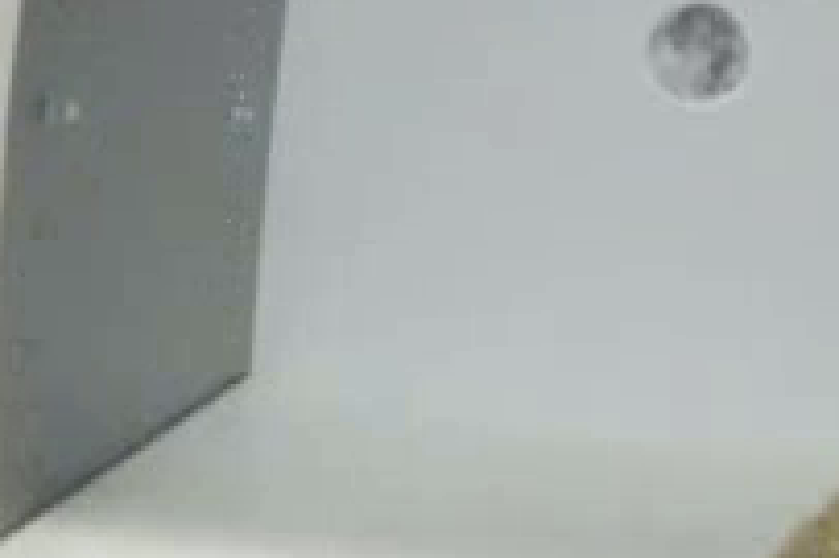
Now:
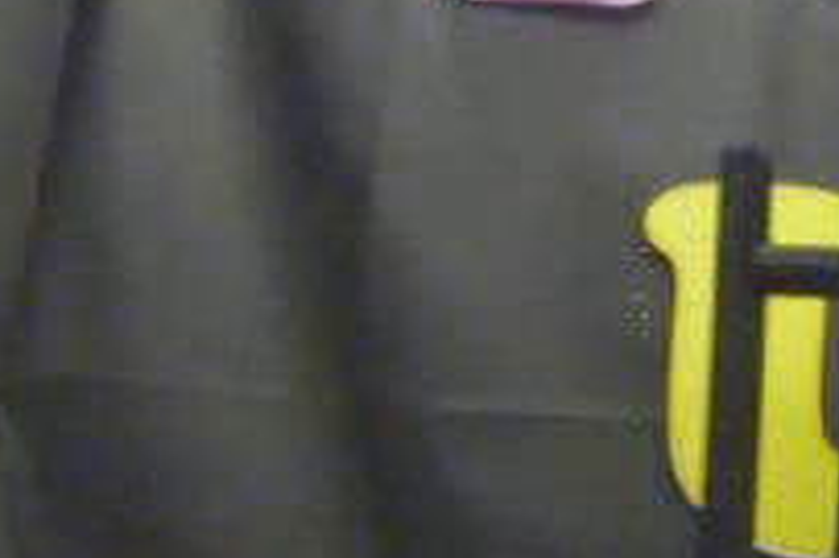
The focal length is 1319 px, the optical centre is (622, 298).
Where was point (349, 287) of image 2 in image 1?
out of view
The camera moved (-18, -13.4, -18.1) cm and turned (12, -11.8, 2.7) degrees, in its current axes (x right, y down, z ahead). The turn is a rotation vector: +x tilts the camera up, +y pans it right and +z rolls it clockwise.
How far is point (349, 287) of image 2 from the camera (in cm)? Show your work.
Match in image 1: out of view, so can't triangulate
Depth: about 113.0 cm
